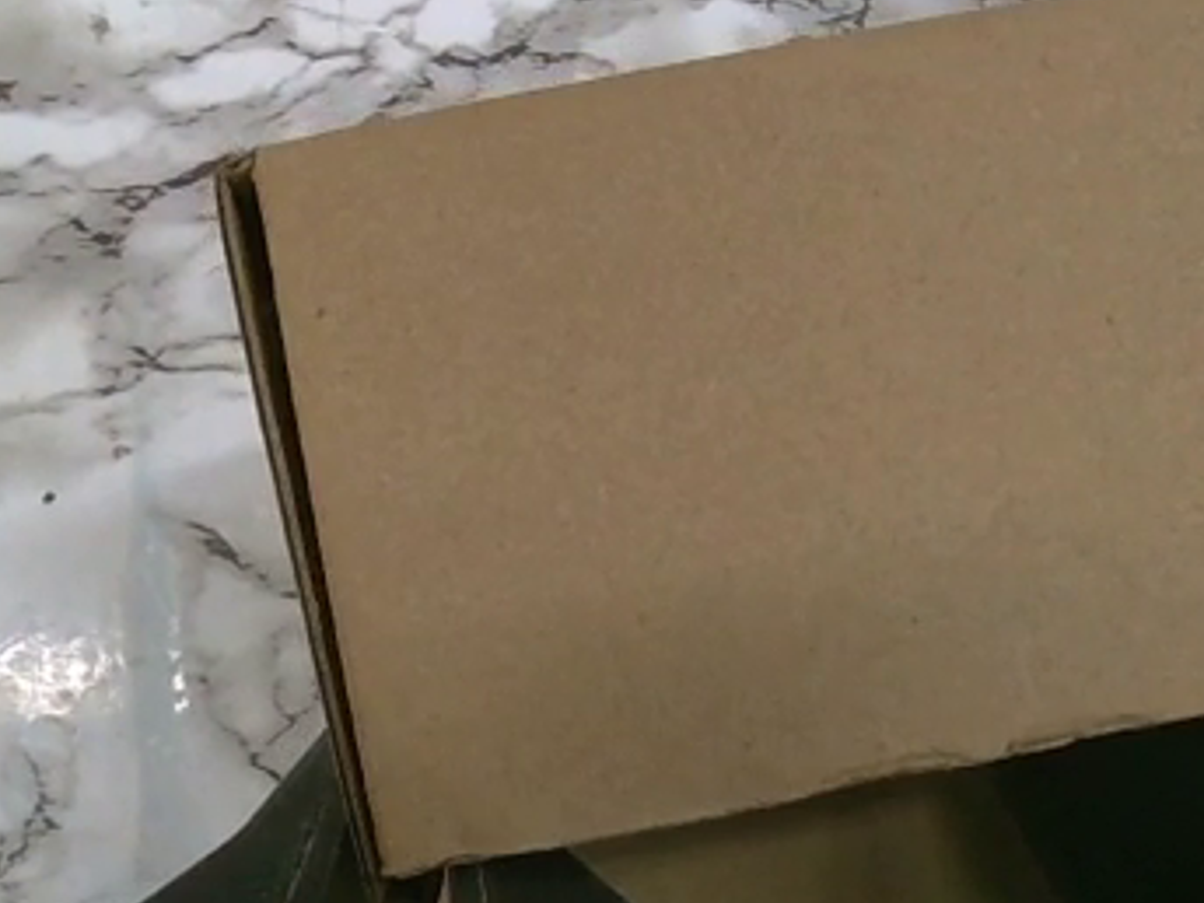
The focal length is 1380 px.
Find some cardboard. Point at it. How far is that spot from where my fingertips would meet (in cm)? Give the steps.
Where the fingertips would meet: pixel (412, 764), depth ~ 14.9 cm
Cardboard: pixel (778, 425), depth ~ 10.2 cm
Ahead = object depth - fingertip depth = 10.2 - 14.9 = -4.7 cm
Right of the fingertips ~ 2.9 cm
Down from the fingertips ~ -3.1 cm
Straight-line distance = sqrt(ahead**2 + right**2 + down**2) = sqrt((-4.7)**2 + 2.9**2 + (-3.1)**2) = 6.3 cm
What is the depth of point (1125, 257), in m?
0.103
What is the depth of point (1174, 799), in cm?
15.5
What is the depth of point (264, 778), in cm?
20.0
